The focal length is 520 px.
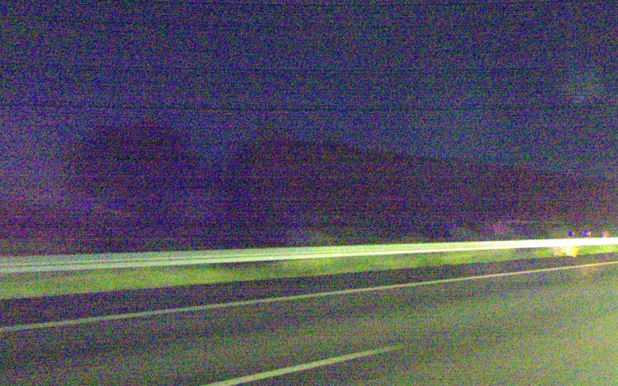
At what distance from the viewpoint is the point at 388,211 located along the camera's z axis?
24219mm

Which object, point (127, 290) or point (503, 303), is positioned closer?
point (503, 303)

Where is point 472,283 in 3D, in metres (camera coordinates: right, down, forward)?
(3.84, 2.05, 11.88)

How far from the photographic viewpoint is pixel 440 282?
12.0 meters

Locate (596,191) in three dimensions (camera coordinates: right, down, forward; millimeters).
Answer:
(20646, -126, 35844)

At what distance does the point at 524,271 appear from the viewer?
47.4 feet

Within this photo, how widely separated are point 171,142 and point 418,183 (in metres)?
25.6

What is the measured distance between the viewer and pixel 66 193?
145 feet

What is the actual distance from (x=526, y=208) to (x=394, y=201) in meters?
11.4

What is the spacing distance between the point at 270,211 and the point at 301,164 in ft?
7.69

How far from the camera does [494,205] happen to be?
94.9ft

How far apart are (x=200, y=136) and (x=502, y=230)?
1625cm

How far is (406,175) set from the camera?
82.1 feet

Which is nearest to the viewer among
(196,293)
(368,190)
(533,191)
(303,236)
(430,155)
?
(196,293)

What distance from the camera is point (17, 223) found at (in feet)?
110

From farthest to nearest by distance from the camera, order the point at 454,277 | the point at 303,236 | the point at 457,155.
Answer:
the point at 457,155 > the point at 303,236 > the point at 454,277

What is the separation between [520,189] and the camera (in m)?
30.5

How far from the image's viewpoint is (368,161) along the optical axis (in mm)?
23645

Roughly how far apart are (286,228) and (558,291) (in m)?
11.6

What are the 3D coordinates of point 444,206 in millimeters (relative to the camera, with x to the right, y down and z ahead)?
(7064, 657, 26531)

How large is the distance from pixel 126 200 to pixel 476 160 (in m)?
28.2

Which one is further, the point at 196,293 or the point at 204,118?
the point at 204,118
